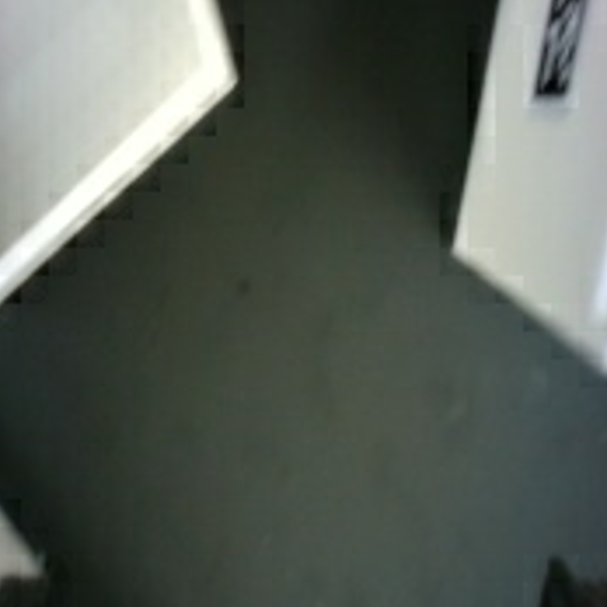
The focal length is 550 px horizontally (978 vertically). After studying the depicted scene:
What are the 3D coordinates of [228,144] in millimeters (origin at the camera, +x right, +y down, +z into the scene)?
(-28, -34, 206)

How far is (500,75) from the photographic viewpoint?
0.656 ft

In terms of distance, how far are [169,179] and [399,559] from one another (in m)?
0.13

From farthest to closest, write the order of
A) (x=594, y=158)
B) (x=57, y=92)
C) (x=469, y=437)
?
(x=469, y=437)
(x=57, y=92)
(x=594, y=158)

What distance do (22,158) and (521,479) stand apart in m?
0.21

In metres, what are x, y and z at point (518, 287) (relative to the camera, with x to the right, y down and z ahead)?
(0.062, -0.003, 0.164)

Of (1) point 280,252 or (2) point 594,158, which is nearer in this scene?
(2) point 594,158

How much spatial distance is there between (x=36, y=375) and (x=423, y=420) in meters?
0.15

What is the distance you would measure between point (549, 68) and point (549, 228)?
0.102 ft

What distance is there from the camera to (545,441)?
0.23 meters

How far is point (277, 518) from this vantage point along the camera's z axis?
0.22 m

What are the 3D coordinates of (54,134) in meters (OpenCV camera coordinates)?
(-0.092, -0.035, 0.200)

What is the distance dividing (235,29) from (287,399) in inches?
3.22

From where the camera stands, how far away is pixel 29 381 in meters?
0.21

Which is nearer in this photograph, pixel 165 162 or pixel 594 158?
pixel 594 158

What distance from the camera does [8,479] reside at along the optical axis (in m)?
0.21

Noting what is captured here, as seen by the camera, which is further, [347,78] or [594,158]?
[347,78]

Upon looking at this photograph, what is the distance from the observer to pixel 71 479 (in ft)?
0.70

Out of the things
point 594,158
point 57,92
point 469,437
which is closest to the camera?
point 594,158

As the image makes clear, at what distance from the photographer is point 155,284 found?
210 millimetres

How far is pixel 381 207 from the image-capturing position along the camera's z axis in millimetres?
213

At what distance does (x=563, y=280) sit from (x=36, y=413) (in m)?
0.18

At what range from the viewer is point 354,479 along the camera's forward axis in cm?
22.3
